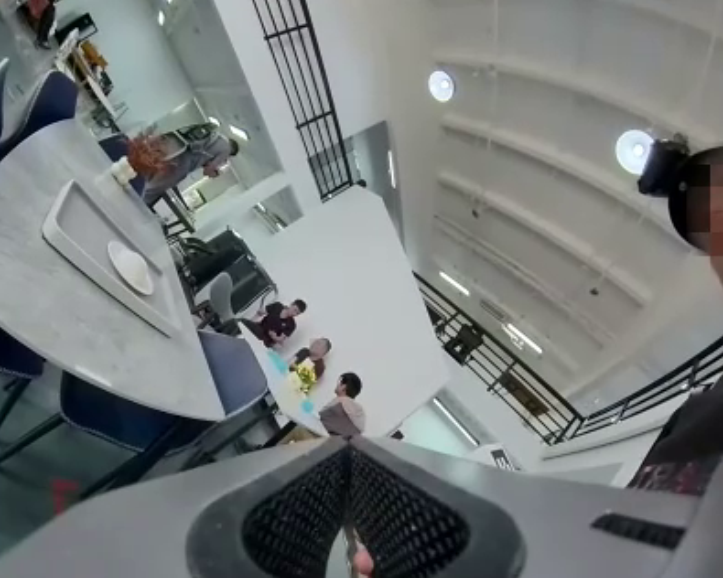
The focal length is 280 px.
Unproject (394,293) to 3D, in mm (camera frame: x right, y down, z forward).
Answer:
(444, 61, 3712)

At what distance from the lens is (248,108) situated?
3.95m

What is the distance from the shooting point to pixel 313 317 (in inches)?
140.70

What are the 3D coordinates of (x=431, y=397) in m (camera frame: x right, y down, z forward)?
(0.791, 1.217, 2.947)

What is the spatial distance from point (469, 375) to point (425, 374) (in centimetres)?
183.1

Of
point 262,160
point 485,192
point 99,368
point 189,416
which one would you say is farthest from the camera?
point 485,192

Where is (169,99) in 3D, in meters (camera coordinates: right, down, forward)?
(-3.887, -3.993, 4.339)

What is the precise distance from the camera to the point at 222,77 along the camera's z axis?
3.74 m

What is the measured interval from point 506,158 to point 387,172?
261.3 centimetres

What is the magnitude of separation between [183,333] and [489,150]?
6.14 metres

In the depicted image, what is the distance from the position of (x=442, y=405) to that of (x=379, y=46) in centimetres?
653.4

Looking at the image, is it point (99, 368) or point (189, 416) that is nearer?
point (99, 368)

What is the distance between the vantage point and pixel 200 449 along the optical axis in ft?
4.54

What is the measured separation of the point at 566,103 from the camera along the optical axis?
340.0 cm

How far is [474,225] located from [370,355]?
4.77m

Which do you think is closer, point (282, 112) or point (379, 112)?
point (282, 112)

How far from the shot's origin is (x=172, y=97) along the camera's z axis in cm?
436.4

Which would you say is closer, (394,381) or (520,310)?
(394,381)

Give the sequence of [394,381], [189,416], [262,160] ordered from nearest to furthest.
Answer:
[189,416] < [394,381] < [262,160]

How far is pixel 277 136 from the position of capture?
4.17 metres

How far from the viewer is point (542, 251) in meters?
5.31

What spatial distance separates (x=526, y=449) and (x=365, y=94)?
6676 mm

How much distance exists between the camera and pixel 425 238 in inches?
304.92
